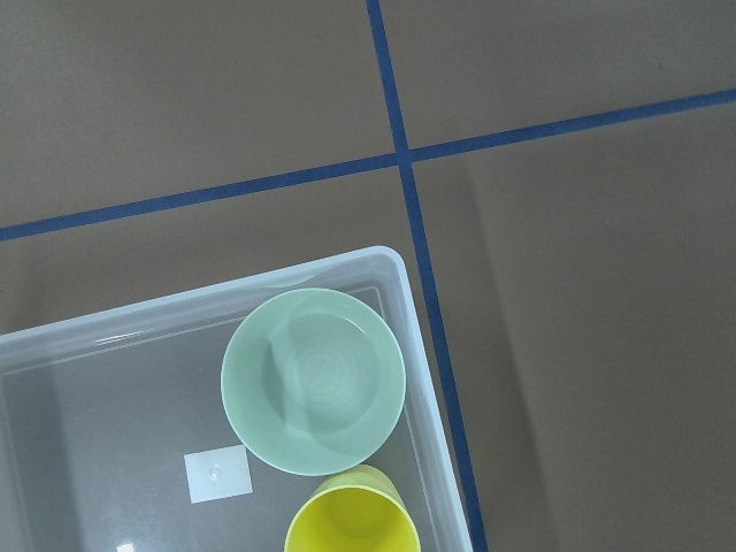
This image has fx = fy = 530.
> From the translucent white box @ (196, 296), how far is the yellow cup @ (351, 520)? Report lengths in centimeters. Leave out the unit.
19.8
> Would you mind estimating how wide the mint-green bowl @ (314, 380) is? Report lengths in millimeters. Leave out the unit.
122
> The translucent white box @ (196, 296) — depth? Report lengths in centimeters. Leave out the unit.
29.9
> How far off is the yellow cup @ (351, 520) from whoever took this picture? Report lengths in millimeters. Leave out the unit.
378
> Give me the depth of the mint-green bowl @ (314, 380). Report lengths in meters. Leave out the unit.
0.386
